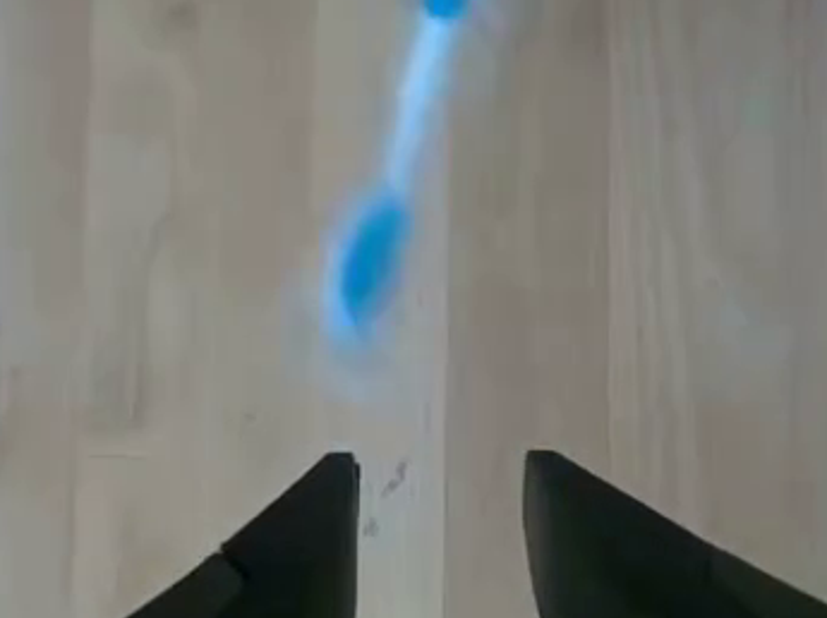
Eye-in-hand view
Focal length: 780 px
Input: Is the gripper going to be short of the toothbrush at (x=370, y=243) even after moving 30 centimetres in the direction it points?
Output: No
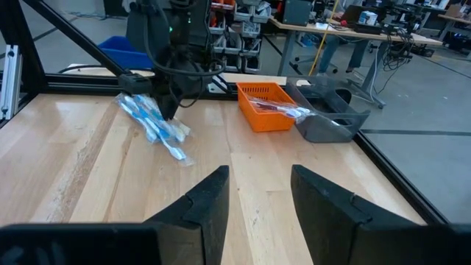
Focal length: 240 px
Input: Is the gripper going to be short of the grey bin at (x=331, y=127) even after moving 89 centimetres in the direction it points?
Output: No
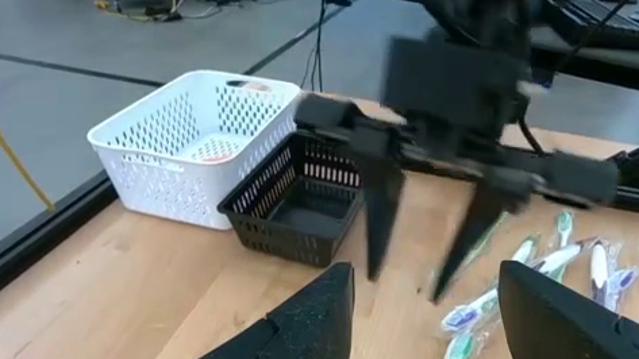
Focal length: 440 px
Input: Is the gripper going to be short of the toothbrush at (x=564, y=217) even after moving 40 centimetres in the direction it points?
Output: No
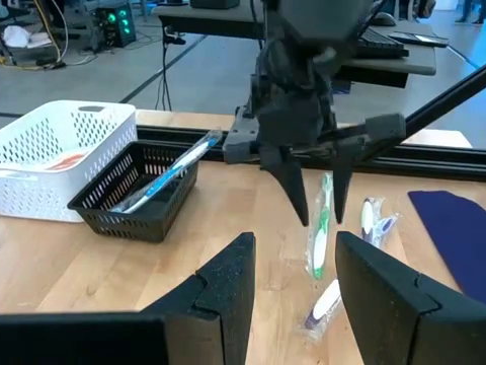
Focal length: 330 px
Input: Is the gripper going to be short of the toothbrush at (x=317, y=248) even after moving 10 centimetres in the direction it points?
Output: Yes
